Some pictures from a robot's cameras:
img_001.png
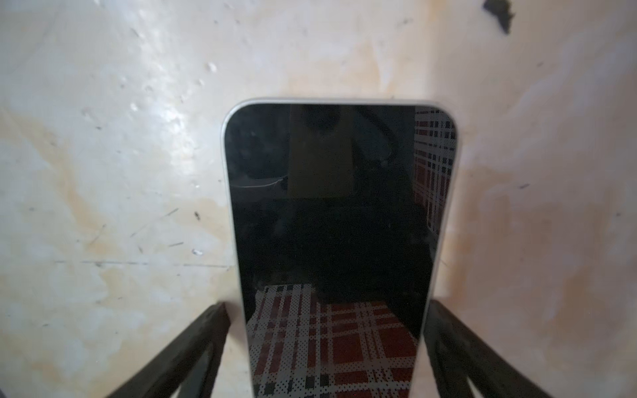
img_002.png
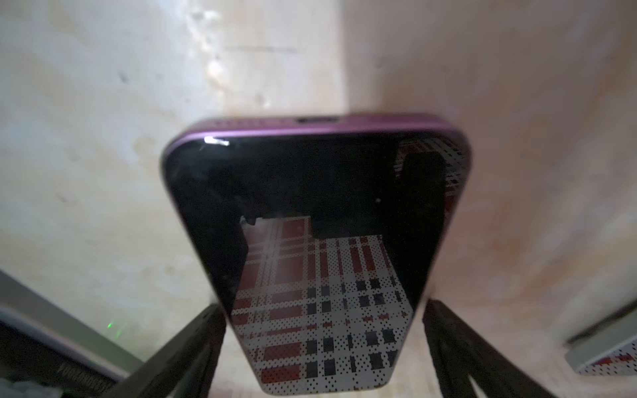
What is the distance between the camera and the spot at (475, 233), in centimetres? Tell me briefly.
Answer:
It's 7.8 cm away.
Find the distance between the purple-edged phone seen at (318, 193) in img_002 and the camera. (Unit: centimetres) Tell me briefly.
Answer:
6.0 cm, roughly.
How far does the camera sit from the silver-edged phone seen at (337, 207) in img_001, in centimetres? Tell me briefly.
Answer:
8.1 cm from the camera.
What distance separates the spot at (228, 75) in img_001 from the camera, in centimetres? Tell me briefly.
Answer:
It's about 6.8 cm away.
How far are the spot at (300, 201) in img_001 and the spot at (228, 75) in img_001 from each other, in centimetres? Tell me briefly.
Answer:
Around 4.3 cm, point to point.
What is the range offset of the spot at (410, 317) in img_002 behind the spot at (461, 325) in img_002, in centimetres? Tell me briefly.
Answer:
Depth difference is 2.3 cm.
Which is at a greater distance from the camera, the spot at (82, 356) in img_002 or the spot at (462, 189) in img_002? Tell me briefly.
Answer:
Farther: the spot at (82, 356) in img_002
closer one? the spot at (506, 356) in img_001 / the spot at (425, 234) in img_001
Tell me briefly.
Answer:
The spot at (425, 234) in img_001 is in front.
